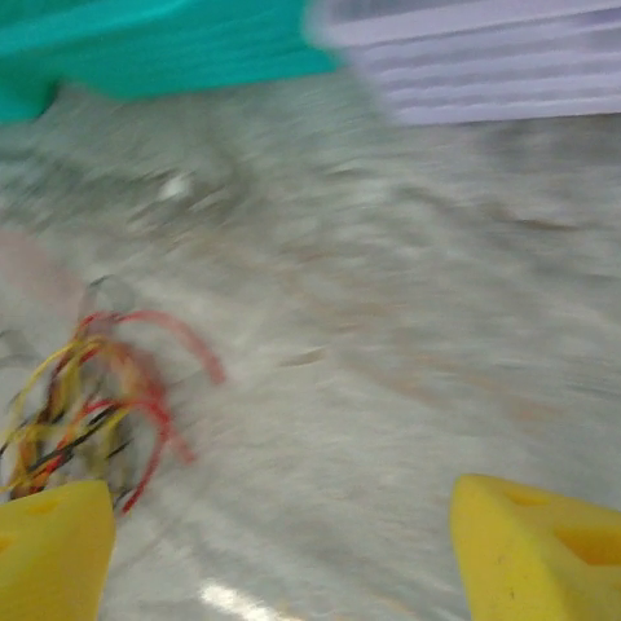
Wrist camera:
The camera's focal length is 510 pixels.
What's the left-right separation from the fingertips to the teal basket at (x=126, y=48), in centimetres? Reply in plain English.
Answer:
The left/right displacement of the teal basket at (x=126, y=48) relative to the tool tip is 8.1 centimetres left.
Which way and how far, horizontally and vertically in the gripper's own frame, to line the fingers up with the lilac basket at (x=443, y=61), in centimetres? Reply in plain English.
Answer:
To line the gripper up with the lilac basket at (x=443, y=61) in its own frame, it should move 6.4 centimetres right and 7.7 centimetres up.
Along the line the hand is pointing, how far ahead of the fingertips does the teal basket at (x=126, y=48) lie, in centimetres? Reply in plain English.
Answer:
To be level with the teal basket at (x=126, y=48), the gripper must still advance 23.5 centimetres.
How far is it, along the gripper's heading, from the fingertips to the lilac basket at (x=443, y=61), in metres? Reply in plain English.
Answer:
The approach depth from the fingertips to the lilac basket at (x=443, y=61) is about 0.147 metres.
